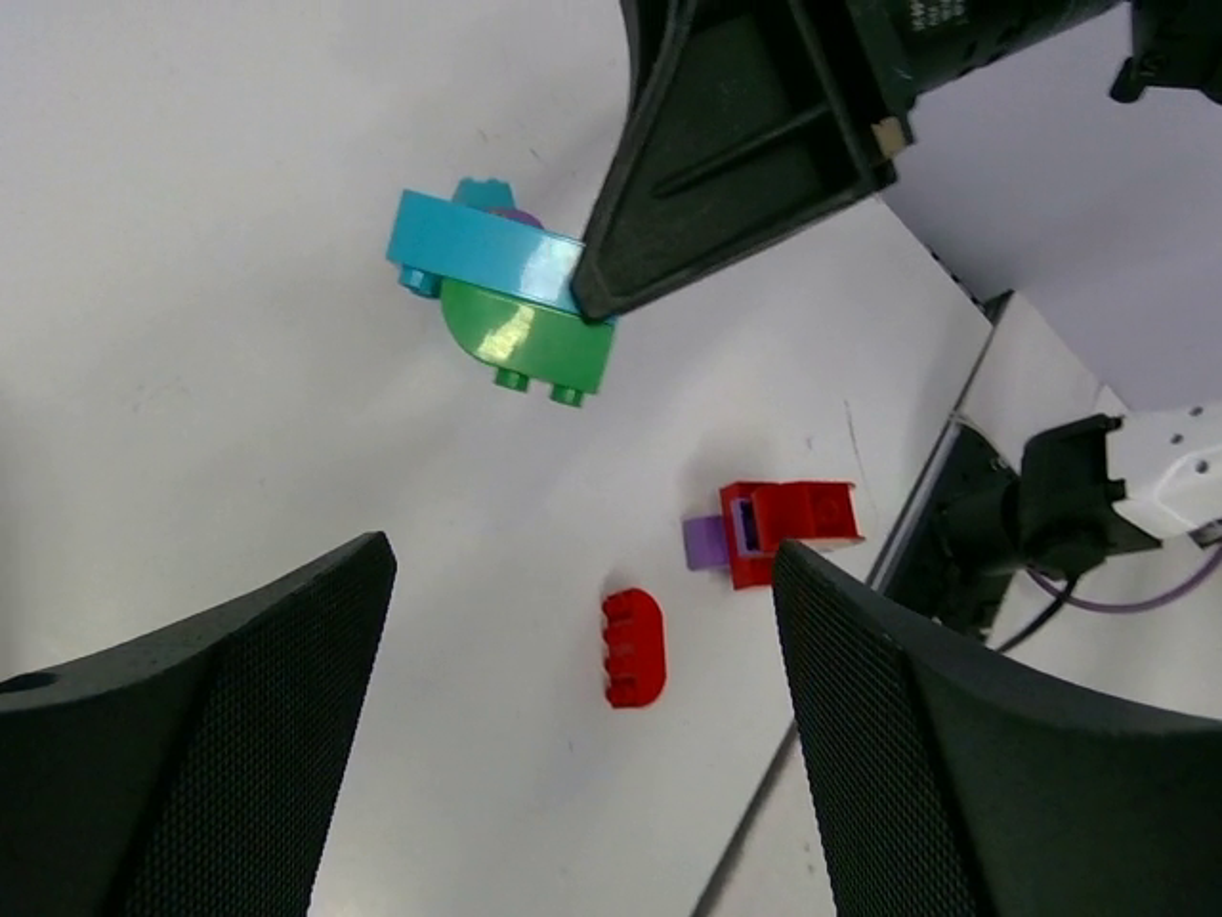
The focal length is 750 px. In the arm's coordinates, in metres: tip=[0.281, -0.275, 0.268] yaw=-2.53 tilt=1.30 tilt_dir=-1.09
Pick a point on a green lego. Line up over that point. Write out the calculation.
Green lego: pixel (516, 335)
Spot straight below the gripper: (372, 674)
Gap right in the picture ≈ -0.008 m, after correcting for the viewing angle (in raw pixels, the point is right of the landing spot)
Gap up in the picture ≈ 0.064 m
Picture right, in the arm's axes = (cos(yaw), sin(yaw)) = (cos(-2.53), sin(-2.53)) = (-0.819, -0.574)
Picture up, in the arm's axes = (-sin(yaw), cos(yaw)) = (0.574, -0.819)
Move = gap right × picture right + gap up × picture up = -0.008 × (-0.819, -0.574) + 0.064 × (0.574, -0.819) = (0.043, -0.048) m
Goal = tip + move = (0.281, -0.275) + (0.043, -0.048) = (0.324, -0.323) m
Length of the move = √(0.043² + (-0.048)²) = 0.064 m
Lined up already (within 0.02 m)? 0.064 ≥ 0.02, so no
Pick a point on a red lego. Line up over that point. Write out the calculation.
Red lego: pixel (634, 660)
Spot straight below the gripper: (372, 674)
Gap right in the picture ≈ 0.130 m
Gap up in the picture ≈ 0.013 m
Picture right, in the arm's axes = (cos(yaw), sin(yaw)) = (cos(-2.53), sin(-2.53)) = (-0.819, -0.574)
Picture up, in the arm's axes = (-sin(yaw), cos(yaw)) = (0.574, -0.819)
Move = gap right × picture right + gap up × picture up = 0.130 × (-0.819, -0.574) + 0.013 × (0.574, -0.819) = (-0.099, -0.085) m
Goal = tip + move = (0.281, -0.275) + (-0.099, -0.085) = (0.182, -0.360) m
Length of the move = √((-0.099)² + (-0.085)²) = 0.130 m
Lined up already (within 0.02 m)? 0.130 ≥ 0.02, so no
